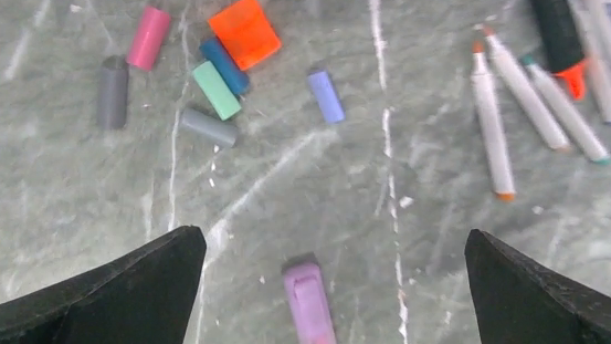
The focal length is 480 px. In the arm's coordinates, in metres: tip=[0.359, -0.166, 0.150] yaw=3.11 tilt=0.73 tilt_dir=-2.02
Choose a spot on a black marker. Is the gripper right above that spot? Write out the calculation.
Black marker: at (554, 14)
Going straight down, the gripper lands at: (262, 159)
Error right in the picture ≈ 0.186 m
Error up in the picture ≈ 0.087 m
Picture right, in the arm's axes = (cos(yaw), sin(yaw)) = (cos(3.11), sin(3.11)) = (-1.000, 0.032)
Picture up, in the arm's axes = (-sin(yaw), cos(yaw)) = (-0.032, -1.000)
Move = error right * picture right + error up * picture up = 0.186 * (-1.000, 0.032) + 0.087 * (-0.032, -1.000) = (-0.189, -0.081) m
New position = tip + move = (0.359, -0.166) + (-0.189, -0.081) = (0.170, -0.247) m
Length of the move = sqrt((-0.189)^2 + (-0.081)^2) = 0.206 m
Lined up (within 0.02 m)? 0.206 >= 0.02, so no
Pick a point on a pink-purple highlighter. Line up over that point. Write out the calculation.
Pink-purple highlighter: at (316, 340)
Going straight down, the gripper lands at: (262, 159)
Error right in the picture ≈ 0.030 m
Error up in the picture ≈ -0.118 m
Picture right, in the arm's axes = (cos(yaw), sin(yaw)) = (cos(3.11), sin(3.11)) = (-1.000, 0.032)
Picture up, in the arm's axes = (-sin(yaw), cos(yaw)) = (-0.032, -1.000)
Move = error right * picture right + error up * picture up = 0.030 * (-1.000, 0.032) + (-0.118) * (-0.032, -1.000) = (-0.026, 0.119) m
New position = tip + move = (0.359, -0.166) + (-0.026, 0.119) = (0.333, -0.047) m
Length of the move = sqrt((-0.026)^2 + 0.119^2) = 0.122 m
Lined up before the move (within 0.02 m)? 0.122 >= 0.02, so no
